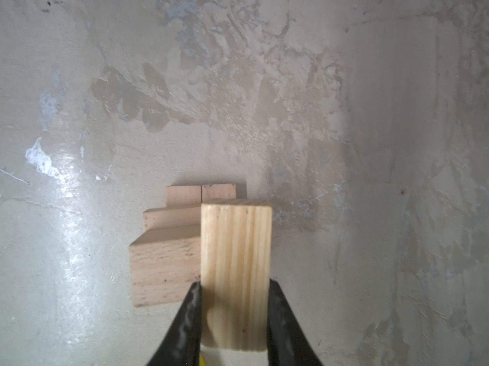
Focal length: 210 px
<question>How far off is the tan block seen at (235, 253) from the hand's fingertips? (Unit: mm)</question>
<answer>Approximately 24 millimeters</answer>
